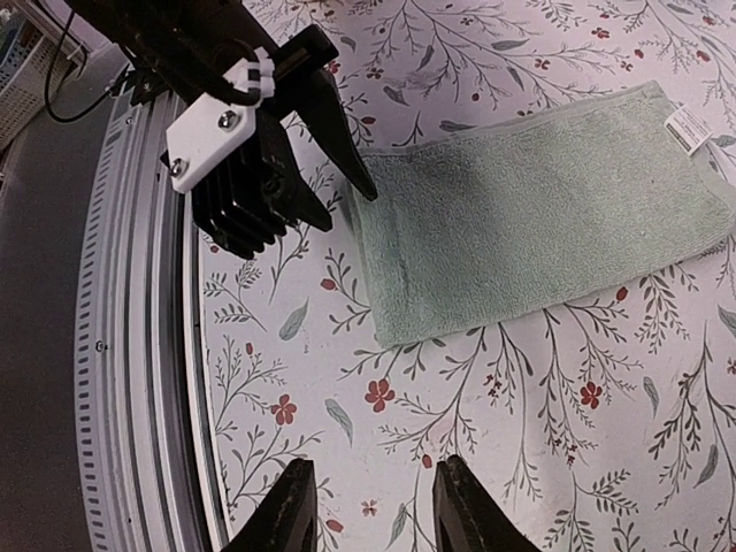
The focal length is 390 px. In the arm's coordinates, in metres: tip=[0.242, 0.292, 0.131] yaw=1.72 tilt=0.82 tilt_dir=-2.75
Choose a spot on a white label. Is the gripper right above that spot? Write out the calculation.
White label: at (691, 131)
Going straight down, the gripper lands at: (429, 437)
Error right in the picture: about 0.216 m
Error up in the picture: about 0.180 m
Picture right, in the arm's axes = (cos(yaw), sin(yaw)) = (cos(1.72), sin(1.72)) = (-0.149, 0.989)
Picture up, in the arm's axes = (-sin(yaw), cos(yaw)) = (-0.989, -0.149)
Move = error right * picture right + error up * picture up = 0.216 * (-0.149, 0.989) + 0.180 * (-0.989, -0.149) = (-0.210, 0.187) m
New position = tip + move = (0.242, 0.292) + (-0.210, 0.187) = (0.032, 0.479) m
Distance to move = sqrt((-0.210)^2 + 0.187^2) = 0.281 m
Lined up (within 0.02 m)? 0.281 >= 0.02, so no
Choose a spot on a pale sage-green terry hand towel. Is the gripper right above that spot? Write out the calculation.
Pale sage-green terry hand towel: at (504, 221)
Going straight down, the gripper lands at: (429, 437)
Error right in the picture: about 0.055 m
Error up in the picture: about 0.126 m
Picture right, in the arm's axes = (cos(yaw), sin(yaw)) = (cos(1.72), sin(1.72)) = (-0.149, 0.989)
Picture up, in the arm's axes = (-sin(yaw), cos(yaw)) = (-0.989, -0.149)
Move = error right * picture right + error up * picture up = 0.055 * (-0.149, 0.989) + 0.126 * (-0.989, -0.149) = (-0.133, 0.036) m
New position = tip + move = (0.242, 0.292) + (-0.133, 0.036) = (0.109, 0.328) m
Distance to move = sqrt((-0.133)^2 + 0.036^2) = 0.138 m
Lined up (within 0.02 m)? 0.138 >= 0.02, so no
